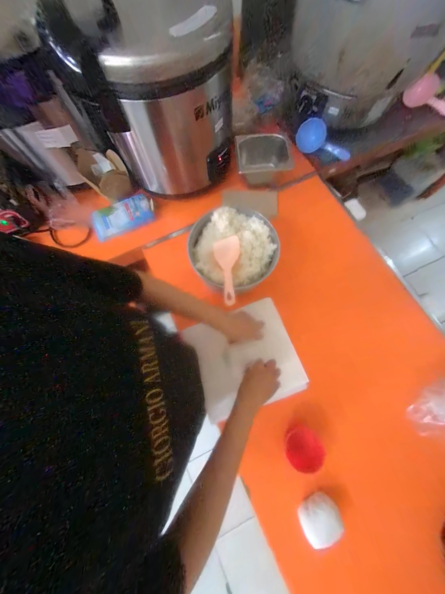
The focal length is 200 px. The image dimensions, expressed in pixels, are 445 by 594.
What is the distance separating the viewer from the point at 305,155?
751mm

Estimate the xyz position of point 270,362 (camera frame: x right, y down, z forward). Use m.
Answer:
(0.116, 0.159, 0.472)

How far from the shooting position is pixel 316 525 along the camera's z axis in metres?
0.41

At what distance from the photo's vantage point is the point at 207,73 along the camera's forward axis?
1.350ft

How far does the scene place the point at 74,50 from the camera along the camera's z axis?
0.35 meters

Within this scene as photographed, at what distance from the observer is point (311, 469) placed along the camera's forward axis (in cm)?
45.5

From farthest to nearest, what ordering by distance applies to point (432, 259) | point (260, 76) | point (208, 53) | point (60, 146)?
point (432, 259), point (260, 76), point (60, 146), point (208, 53)

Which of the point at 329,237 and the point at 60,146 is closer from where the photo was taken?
the point at 60,146

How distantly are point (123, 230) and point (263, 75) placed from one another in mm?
738

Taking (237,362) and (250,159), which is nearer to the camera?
(237,362)

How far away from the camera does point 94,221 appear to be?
0.65 m

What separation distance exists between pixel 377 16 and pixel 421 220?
172.1 cm

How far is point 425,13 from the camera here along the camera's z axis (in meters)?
0.45

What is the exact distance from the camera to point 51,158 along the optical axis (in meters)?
0.58

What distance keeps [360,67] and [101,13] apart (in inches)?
25.69

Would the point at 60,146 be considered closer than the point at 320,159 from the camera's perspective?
Yes

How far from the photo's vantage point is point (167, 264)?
68.8 centimetres

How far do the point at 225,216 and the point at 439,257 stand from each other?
1996 millimetres

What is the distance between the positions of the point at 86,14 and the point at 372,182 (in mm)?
1900

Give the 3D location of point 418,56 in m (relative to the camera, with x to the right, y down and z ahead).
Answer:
(0.521, -0.639, 0.523)

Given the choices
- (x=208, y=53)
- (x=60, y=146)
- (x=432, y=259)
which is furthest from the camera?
(x=432, y=259)

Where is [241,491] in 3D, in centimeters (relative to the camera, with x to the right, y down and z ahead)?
(4.9, 50.6, 51.0)

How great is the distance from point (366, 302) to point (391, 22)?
0.72m
